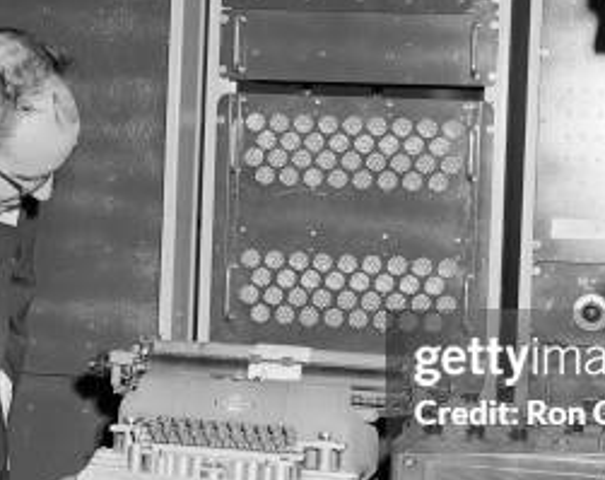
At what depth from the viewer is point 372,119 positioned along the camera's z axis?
314 centimetres

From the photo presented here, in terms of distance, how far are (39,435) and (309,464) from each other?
93 centimetres

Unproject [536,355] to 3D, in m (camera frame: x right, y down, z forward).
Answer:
(0.49, 0.24, 3.14)

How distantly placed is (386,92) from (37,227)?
81cm

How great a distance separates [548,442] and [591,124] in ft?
3.09

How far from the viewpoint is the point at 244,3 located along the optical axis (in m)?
3.15

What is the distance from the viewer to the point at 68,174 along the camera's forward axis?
316cm

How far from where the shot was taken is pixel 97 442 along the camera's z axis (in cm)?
320

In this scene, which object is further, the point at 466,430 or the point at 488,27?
the point at 488,27

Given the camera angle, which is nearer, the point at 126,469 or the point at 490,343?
the point at 126,469

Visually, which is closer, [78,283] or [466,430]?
[466,430]

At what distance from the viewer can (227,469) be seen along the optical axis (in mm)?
2407

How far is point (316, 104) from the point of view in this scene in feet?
10.4

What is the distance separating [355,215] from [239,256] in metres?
0.26

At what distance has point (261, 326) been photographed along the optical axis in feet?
10.4

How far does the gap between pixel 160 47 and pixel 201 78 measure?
168mm

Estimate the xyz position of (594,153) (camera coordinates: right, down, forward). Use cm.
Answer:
(61, -18, 312)

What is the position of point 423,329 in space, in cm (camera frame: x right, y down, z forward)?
(25, 19, 311)

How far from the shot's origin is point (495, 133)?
310 centimetres

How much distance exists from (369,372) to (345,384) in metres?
0.09

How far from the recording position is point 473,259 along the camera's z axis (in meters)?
3.11
